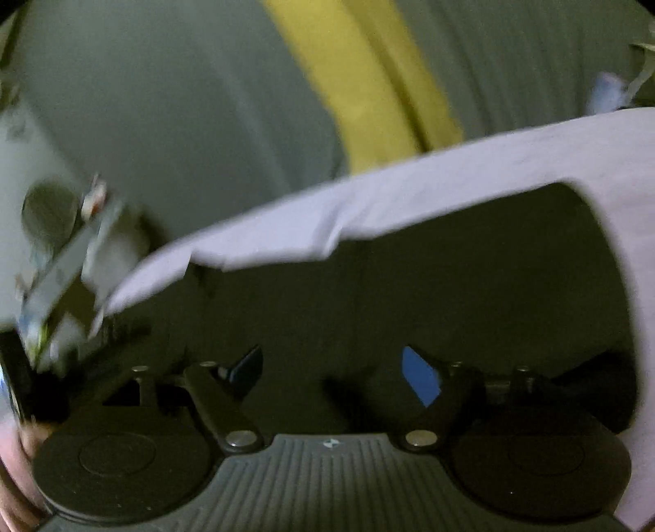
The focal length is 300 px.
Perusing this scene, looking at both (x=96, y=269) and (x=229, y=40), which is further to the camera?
(x=96, y=269)

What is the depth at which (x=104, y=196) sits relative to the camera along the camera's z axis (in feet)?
4.800

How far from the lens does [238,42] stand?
0.769 meters

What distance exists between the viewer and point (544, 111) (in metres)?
0.795

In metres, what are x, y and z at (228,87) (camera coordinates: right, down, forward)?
(-0.376, -0.686, 0.898)

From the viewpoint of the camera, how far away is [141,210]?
145.7 centimetres

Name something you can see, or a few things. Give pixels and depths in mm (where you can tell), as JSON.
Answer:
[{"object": "pants", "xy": [450, 295]}, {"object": "bed", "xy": [450, 180], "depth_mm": 352}]

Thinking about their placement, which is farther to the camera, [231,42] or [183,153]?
[183,153]

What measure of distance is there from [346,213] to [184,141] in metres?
1.066

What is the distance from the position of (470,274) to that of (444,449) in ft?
0.574

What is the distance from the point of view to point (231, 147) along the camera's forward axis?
1.086 metres

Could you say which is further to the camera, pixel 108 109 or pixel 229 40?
pixel 108 109

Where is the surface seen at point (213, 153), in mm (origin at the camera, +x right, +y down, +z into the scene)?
(-491, -512, 1118)

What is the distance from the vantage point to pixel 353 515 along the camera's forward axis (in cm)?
3.7

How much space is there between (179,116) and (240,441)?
4.381ft

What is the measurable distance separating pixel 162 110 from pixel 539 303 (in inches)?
55.15

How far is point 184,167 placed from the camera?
3.915ft

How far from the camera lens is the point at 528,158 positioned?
30.8 cm
